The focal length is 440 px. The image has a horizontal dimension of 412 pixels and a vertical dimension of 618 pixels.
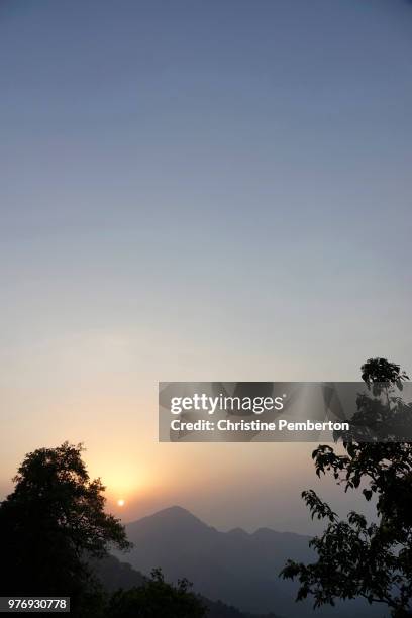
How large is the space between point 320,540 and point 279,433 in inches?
265

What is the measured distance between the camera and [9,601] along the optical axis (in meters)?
22.7

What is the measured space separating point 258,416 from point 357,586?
842 cm

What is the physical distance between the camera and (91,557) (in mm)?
28062

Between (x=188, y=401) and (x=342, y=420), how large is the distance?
1071 cm

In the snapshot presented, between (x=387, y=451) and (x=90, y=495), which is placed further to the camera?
(x=90, y=495)

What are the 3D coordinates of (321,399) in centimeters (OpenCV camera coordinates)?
(325, 254, 1236)

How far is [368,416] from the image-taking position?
797 cm

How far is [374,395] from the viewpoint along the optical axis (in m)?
8.18

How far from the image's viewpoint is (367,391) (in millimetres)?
8414

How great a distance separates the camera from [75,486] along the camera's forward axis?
95.8ft

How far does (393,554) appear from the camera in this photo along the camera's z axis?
8.23 m

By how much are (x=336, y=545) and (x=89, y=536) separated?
982 inches

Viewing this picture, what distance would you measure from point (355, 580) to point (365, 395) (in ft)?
11.0

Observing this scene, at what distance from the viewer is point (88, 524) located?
2880 cm

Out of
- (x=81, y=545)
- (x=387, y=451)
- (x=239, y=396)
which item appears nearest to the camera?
(x=387, y=451)

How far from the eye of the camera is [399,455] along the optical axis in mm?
7242

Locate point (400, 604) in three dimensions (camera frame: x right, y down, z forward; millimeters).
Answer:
(3348, 5088, 7574)

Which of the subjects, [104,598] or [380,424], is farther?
[104,598]

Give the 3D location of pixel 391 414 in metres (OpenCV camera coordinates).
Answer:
(3.33, 1.90, 7.91)

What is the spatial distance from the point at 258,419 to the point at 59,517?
18024 mm

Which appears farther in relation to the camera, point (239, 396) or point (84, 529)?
point (84, 529)

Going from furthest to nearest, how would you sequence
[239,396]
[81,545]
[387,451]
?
[81,545] > [239,396] > [387,451]
